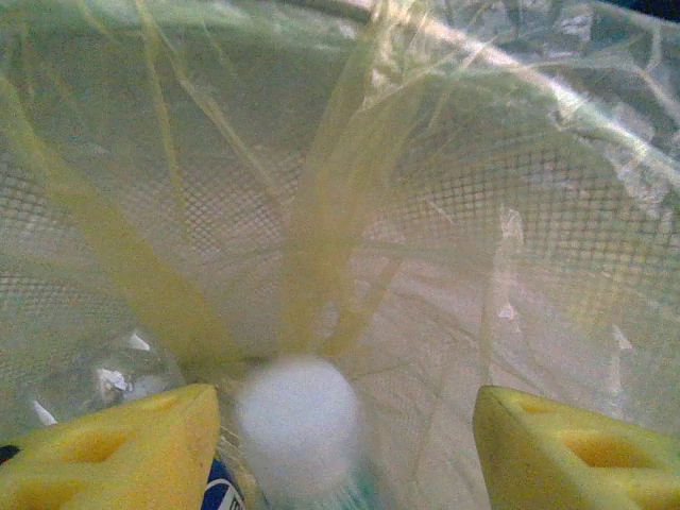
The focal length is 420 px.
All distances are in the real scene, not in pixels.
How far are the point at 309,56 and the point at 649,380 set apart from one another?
126mm

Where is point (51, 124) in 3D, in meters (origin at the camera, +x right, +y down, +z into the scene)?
(-0.069, -0.031, 0.098)

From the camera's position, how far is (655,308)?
10.7 cm

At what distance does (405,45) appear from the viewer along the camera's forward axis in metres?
0.100

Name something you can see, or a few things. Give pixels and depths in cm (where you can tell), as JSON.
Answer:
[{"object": "yellow-green bag", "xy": [425, 213], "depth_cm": 13.7}, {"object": "white-capped bottle", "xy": [299, 426]}]

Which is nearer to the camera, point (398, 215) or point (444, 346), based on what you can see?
point (398, 215)

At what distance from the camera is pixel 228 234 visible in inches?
6.34

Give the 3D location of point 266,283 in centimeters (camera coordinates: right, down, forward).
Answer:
(-3.5, 1.4, 19.6)

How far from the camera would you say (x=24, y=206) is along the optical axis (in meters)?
0.111

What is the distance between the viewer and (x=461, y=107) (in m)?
0.107

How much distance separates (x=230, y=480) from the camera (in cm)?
20.7

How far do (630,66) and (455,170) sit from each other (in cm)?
4.7

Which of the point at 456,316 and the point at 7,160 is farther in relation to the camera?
the point at 456,316

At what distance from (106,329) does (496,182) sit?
0.163 metres

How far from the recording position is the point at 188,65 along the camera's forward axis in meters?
0.099

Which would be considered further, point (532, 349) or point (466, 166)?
point (532, 349)

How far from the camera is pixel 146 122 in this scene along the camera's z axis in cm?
10.9

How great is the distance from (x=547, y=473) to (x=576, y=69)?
8.9cm
